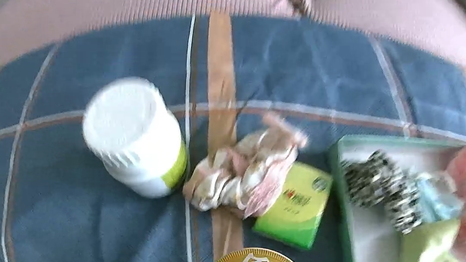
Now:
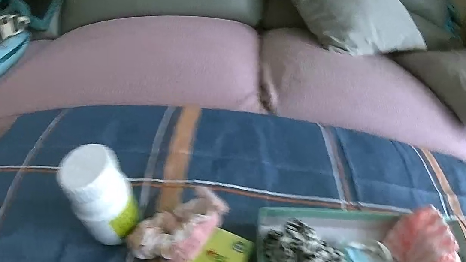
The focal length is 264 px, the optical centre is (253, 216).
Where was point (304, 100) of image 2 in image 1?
[343, 5]
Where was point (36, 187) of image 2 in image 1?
[45, 147]
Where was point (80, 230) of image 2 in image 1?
[117, 187]
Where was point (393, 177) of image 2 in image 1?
[444, 100]
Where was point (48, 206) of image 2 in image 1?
[66, 165]
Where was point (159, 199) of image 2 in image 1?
[209, 130]
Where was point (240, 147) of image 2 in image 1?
[291, 60]
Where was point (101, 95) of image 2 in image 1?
[99, 18]
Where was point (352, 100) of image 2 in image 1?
[391, 10]
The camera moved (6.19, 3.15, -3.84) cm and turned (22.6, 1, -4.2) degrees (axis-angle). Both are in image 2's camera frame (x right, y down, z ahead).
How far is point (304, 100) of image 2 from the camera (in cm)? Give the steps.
Match in image 1: (343, 5)
Lens distortion: too large to triangulate
Depth by eye ≈ 45.1 cm
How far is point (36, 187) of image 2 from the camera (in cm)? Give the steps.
Match in image 1: (45, 147)
Lens distortion: too large to triangulate
Depth by eye ≈ 25.1 cm
